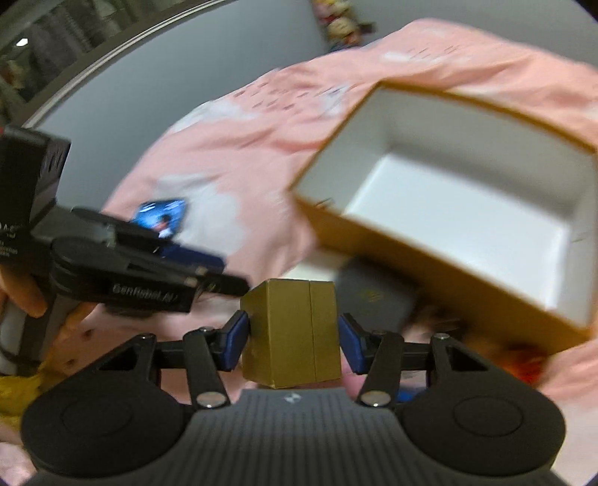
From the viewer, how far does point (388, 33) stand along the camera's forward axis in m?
1.498

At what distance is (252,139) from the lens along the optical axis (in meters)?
0.415

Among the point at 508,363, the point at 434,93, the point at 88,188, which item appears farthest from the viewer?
the point at 88,188

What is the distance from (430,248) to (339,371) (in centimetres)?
22.3

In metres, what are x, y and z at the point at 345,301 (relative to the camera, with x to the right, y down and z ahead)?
(0.048, 0.046, 0.258)

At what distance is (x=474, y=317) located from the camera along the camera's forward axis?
0.211 m

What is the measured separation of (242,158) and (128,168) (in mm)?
1101

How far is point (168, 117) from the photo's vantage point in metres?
1.198

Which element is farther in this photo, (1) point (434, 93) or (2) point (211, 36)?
(2) point (211, 36)

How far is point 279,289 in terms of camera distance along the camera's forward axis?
136 mm

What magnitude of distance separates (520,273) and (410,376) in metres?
0.172

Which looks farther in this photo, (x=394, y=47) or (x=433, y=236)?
(x=394, y=47)

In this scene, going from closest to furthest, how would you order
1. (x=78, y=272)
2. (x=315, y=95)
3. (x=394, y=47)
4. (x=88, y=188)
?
(x=78, y=272), (x=315, y=95), (x=394, y=47), (x=88, y=188)

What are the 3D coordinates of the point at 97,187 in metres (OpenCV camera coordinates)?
(-0.936, -0.307, 1.079)

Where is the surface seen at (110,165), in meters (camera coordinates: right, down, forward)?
(-0.872, -0.413, 1.081)

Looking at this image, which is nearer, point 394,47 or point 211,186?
point 211,186

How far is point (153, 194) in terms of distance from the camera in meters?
0.341

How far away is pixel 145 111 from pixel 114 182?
378mm

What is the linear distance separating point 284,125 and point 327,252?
295mm

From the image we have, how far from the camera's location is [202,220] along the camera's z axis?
30.2 cm

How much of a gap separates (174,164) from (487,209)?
428mm

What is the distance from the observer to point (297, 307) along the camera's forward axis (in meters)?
0.135

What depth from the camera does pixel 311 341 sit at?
5.16 inches
